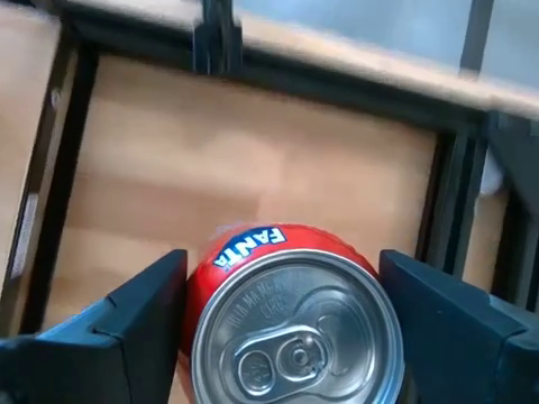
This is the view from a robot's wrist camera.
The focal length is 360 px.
If you swept your eyes down from the top edge of the picture, which of the red cola can @ (292,331) or the black frame rail @ (535,146) would you come to first? The black frame rail.
If the black frame rail @ (535,146) were exchanged with the red cola can @ (292,331), would the black frame rail @ (535,146) have to travel leftward in the camera's view? Yes.
Numbering them 1 and 2 from the left in this photo, which gets number 1, the black frame rail @ (535,146) or the red cola can @ (292,331)? The red cola can.
Once the picture is rotated 180 degrees, which would have the smaller top-origin y pixel value, the black frame rail @ (535,146) or the red cola can @ (292,331)? The red cola can.
